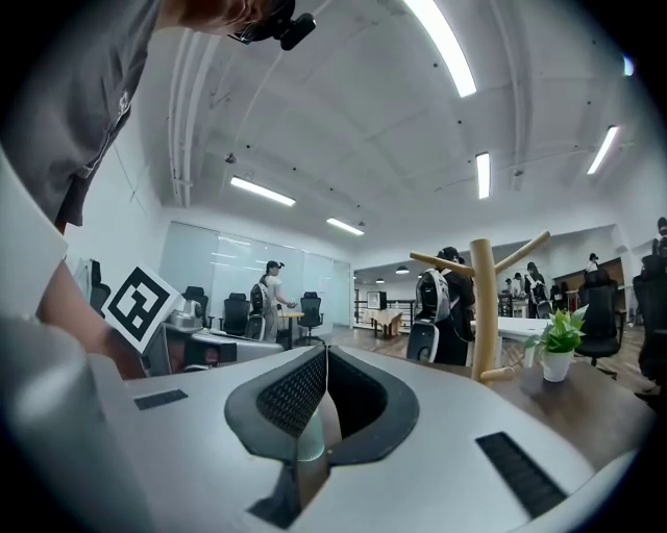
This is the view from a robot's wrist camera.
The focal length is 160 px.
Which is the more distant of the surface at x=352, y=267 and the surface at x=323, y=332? the surface at x=352, y=267
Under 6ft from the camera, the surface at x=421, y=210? no
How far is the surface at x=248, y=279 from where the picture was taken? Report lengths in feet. about 10.8ft
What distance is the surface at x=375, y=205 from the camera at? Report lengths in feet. about 14.0ft
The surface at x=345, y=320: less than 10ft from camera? no
